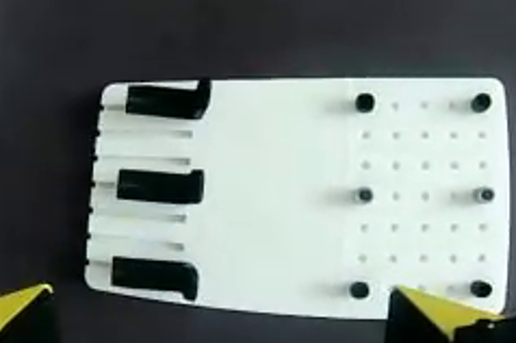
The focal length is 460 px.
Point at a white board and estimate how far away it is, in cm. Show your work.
Location: (278, 237)
Opposite edges: (298, 81), (298, 313)
Size in the image = 313 - 81 = 232 px
True size ~ 15.6 cm
Depth = focal length * true size / size in the image = 460 * 15.6 / 232 = 30.9 cm
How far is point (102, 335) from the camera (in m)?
0.32
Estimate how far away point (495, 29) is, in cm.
28.8
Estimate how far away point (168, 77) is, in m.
0.35
